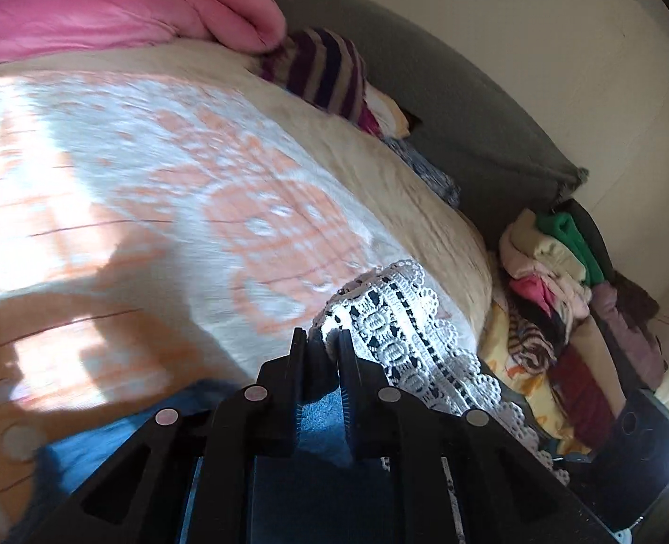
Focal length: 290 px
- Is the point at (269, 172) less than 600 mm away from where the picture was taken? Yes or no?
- Yes
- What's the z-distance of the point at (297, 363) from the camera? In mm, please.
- The camera is 90 mm from the point at (297, 363).
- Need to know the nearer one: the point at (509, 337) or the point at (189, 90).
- The point at (189, 90) is closest.
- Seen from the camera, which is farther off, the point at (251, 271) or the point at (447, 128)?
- The farther one is the point at (447, 128).
